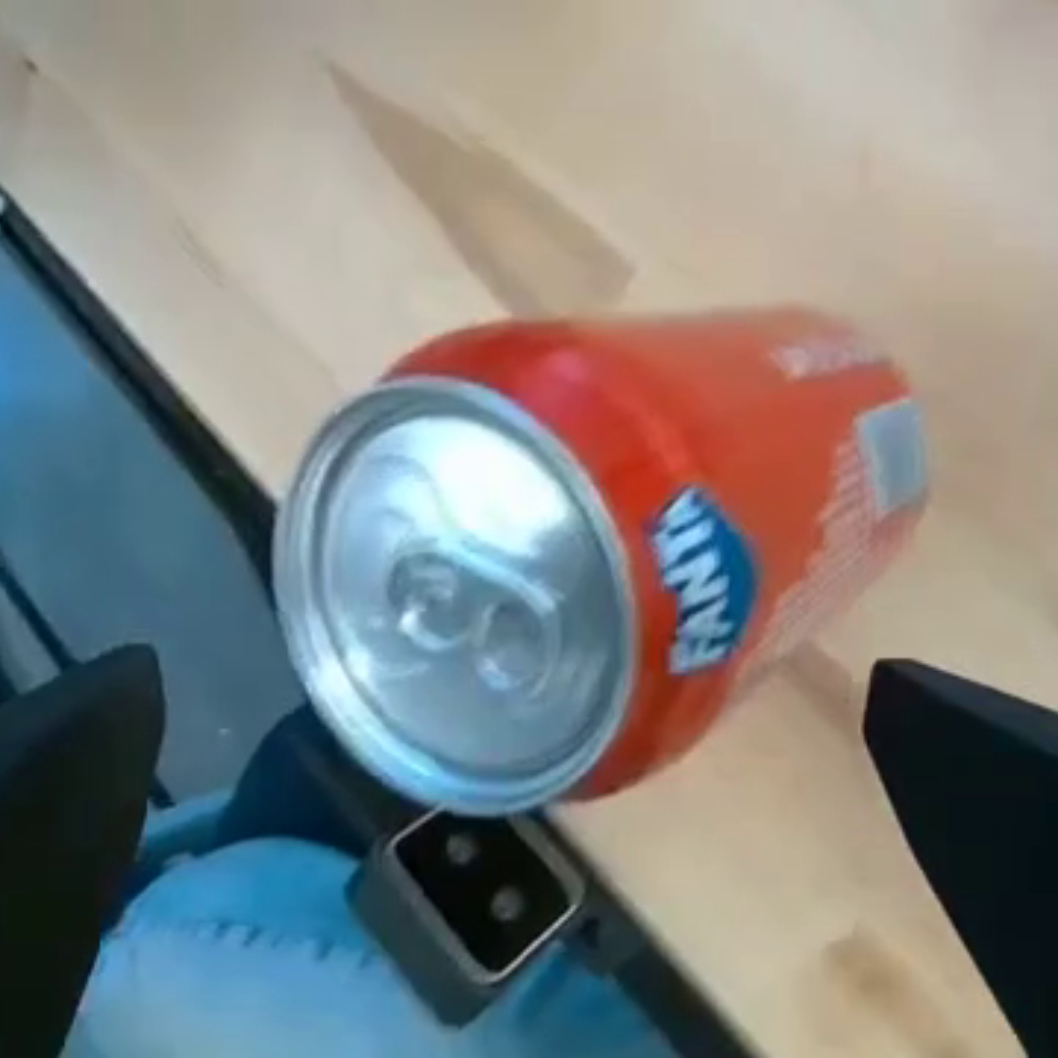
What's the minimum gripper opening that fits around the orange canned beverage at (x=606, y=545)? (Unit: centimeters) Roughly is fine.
6 cm
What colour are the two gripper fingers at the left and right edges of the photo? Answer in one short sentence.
The gripper fingers are black.
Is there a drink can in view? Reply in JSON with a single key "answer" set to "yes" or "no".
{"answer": "yes"}
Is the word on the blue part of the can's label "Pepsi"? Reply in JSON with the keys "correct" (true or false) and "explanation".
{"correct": false, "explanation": "The word on the blue part of the label is Fanta, not Pepsi."}
